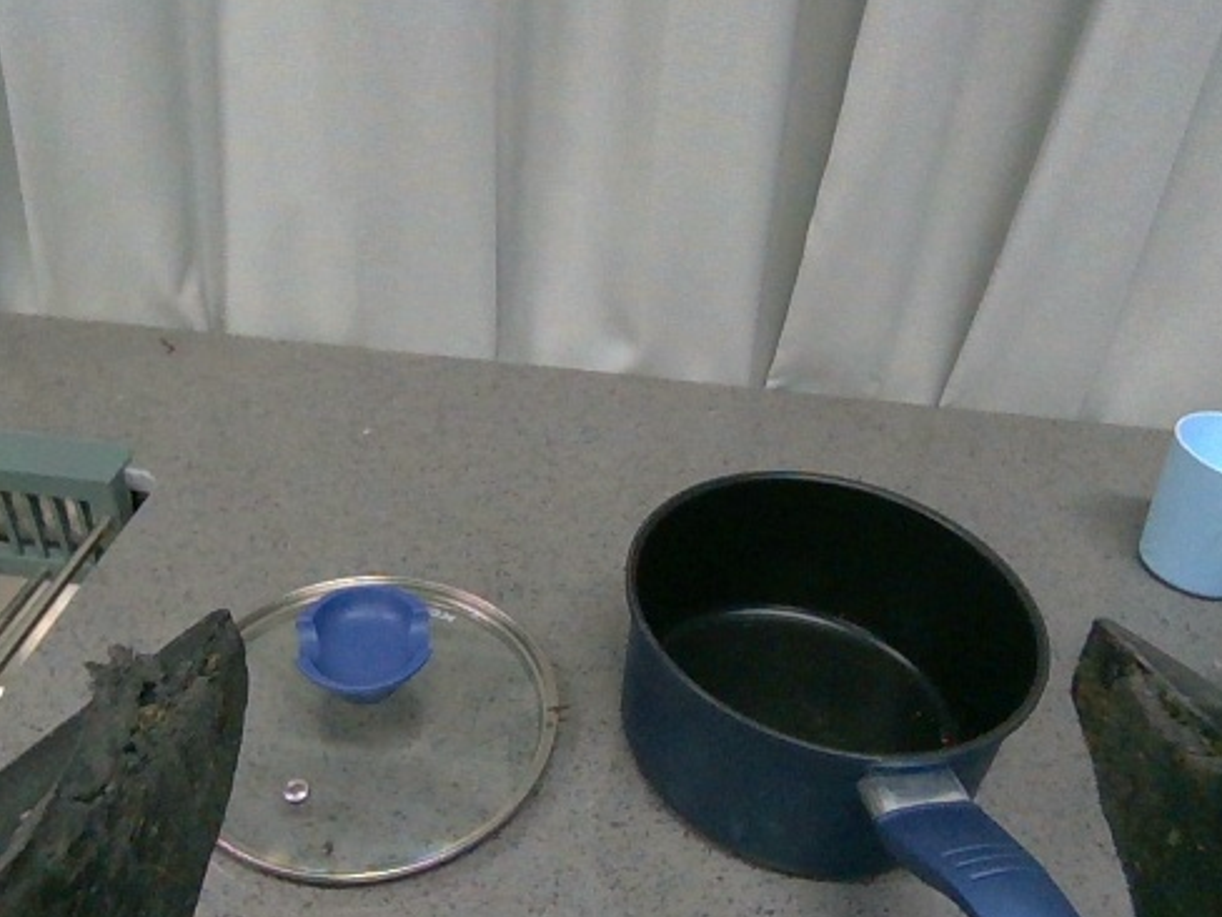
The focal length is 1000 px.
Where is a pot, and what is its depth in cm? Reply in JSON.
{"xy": [835, 657], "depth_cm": 49.1}
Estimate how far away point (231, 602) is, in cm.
51.2
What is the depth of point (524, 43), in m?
0.62
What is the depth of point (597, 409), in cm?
69.1
